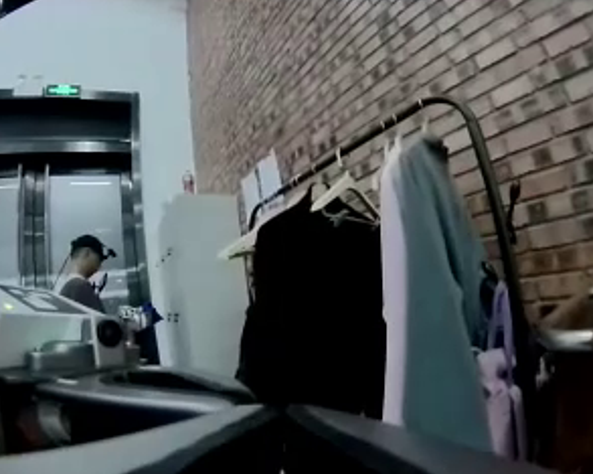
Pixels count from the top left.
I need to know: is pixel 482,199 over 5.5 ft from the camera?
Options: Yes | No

No

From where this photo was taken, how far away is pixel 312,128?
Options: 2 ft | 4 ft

4 ft

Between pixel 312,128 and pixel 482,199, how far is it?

3 ft.

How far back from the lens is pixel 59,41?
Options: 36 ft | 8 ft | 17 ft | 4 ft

8 ft

